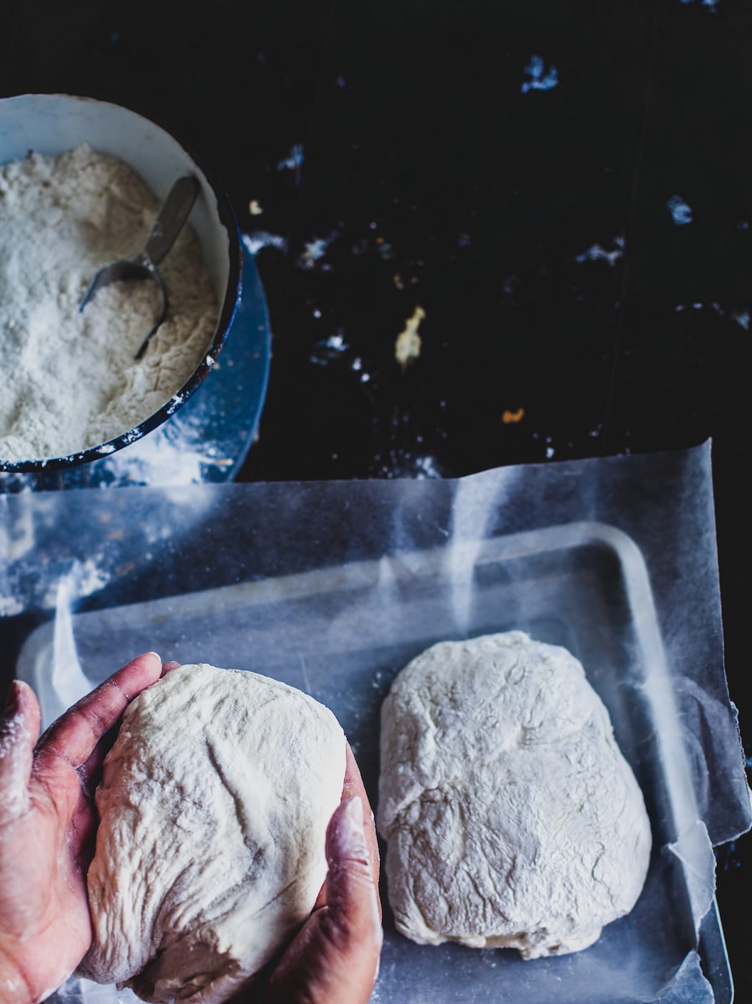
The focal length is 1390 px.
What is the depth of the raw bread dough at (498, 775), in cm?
69.8
